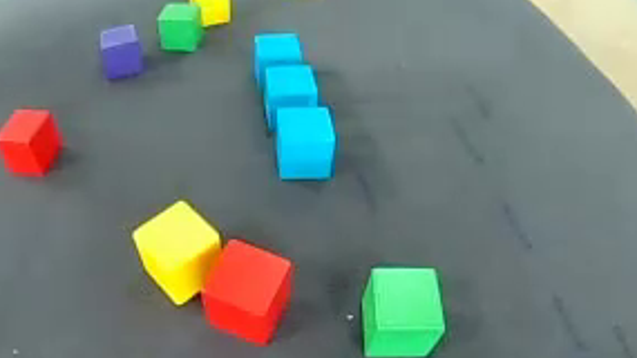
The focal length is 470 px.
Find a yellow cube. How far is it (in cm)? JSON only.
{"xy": [179, 249], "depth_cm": 20.2}
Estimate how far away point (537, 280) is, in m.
0.237
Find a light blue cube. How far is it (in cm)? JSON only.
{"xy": [302, 128], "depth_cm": 25.8}
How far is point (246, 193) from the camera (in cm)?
26.6
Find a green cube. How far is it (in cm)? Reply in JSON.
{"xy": [403, 312], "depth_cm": 19.0}
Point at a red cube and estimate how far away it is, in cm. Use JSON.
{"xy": [249, 285], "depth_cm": 19.5}
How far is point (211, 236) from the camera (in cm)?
20.8
